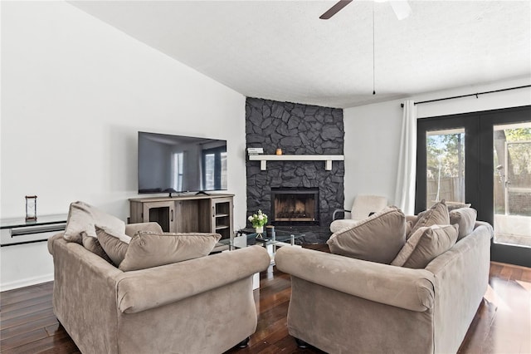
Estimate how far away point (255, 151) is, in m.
5.309
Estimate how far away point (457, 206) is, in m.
2.926
